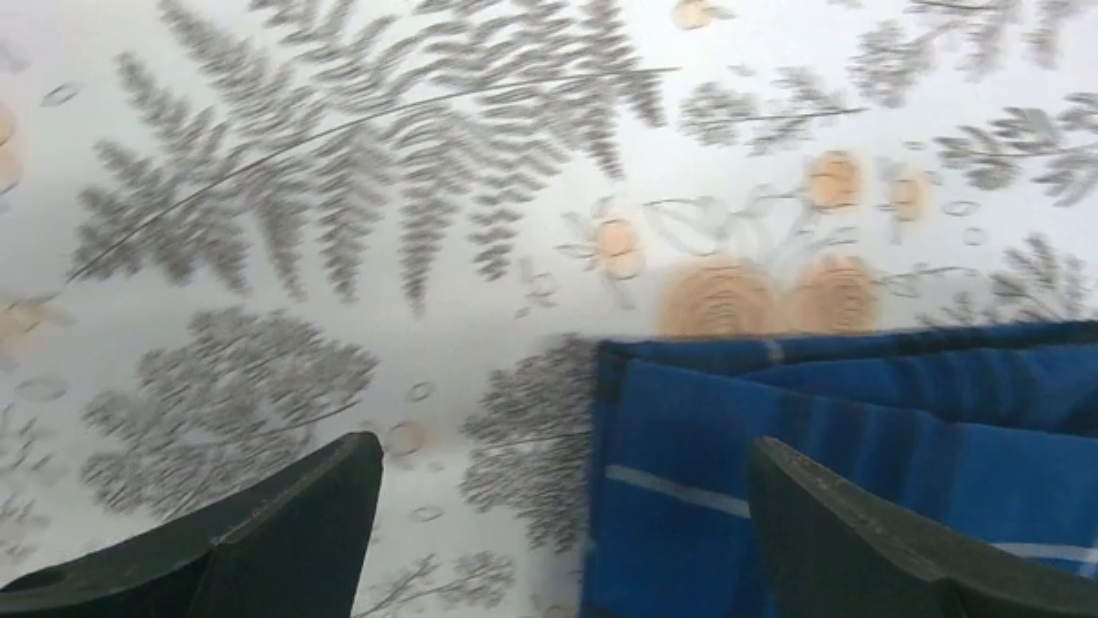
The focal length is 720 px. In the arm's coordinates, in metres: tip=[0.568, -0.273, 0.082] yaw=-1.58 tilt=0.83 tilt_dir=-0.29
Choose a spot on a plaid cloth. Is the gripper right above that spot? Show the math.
Plaid cloth: pixel (1011, 433)
Spot straight below the gripper: (506, 415)
Gap right in the image: about 0.093 m
Gap up in the image: about 0.005 m (measured in the arm's xy plane; from this camera angle, the point appears below the landing spot)
Image right, in the arm's axes = (cos(yaw), sin(yaw)) = (cos(-1.58), sin(-1.58)) = (-0.009, -1.000)
Image up, in the arm's axes = (-sin(yaw), cos(yaw)) = (1.000, -0.009)
Move = gap right * image right + gap up * image up = 0.093 * (-0.009, -1.000) + 0.005 * (1.000, -0.009) = (0.004, -0.093) m
Target = tip + move = (0.568, -0.273) + (0.004, -0.093) = (0.572, -0.366) m
Length of the move = sqrt(0.004^2 + (-0.093)^2) = 0.093 m
Lined up (within 0.02 m)? 0.093 >= 0.02, so no
